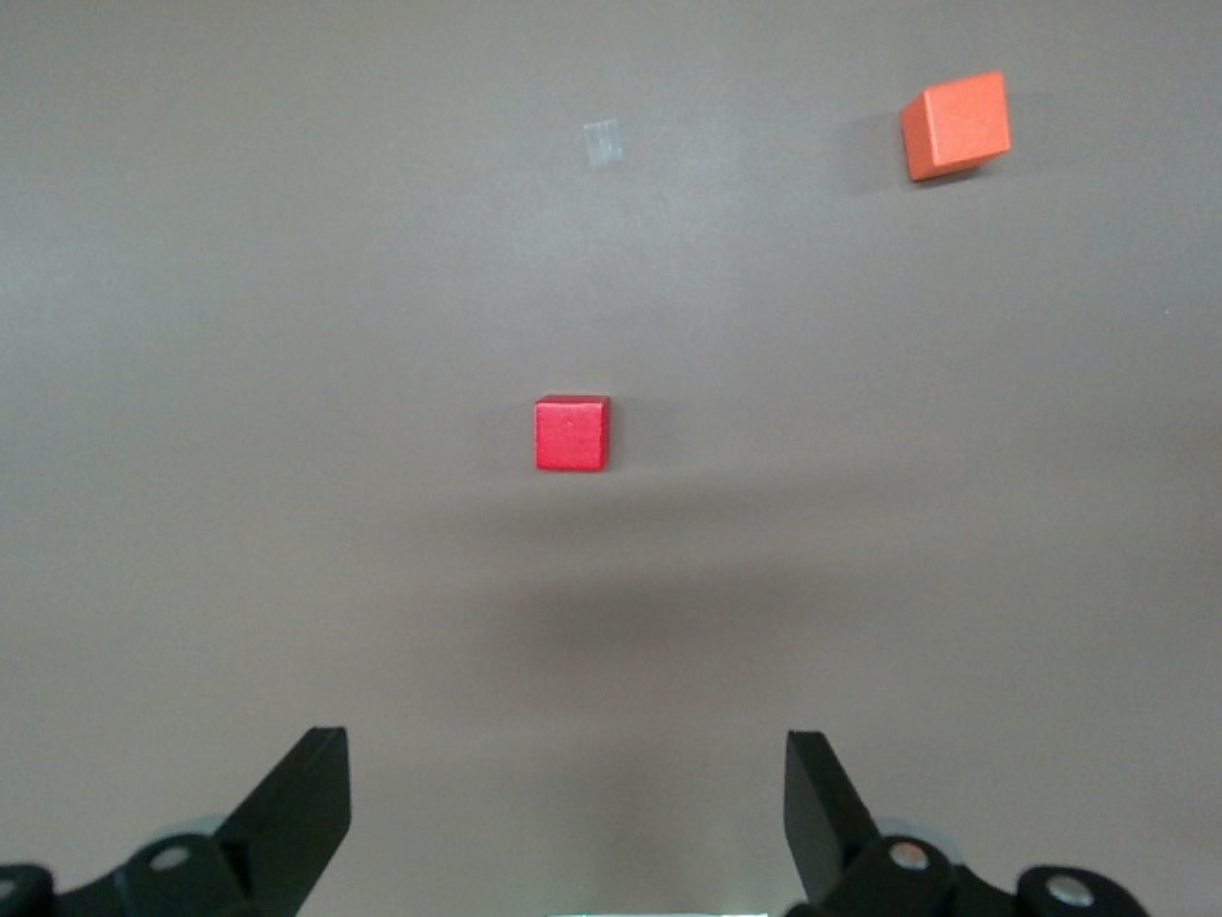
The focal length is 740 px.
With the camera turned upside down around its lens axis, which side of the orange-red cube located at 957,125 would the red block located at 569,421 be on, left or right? Right.
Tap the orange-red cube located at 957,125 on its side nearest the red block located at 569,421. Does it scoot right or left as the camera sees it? Right.
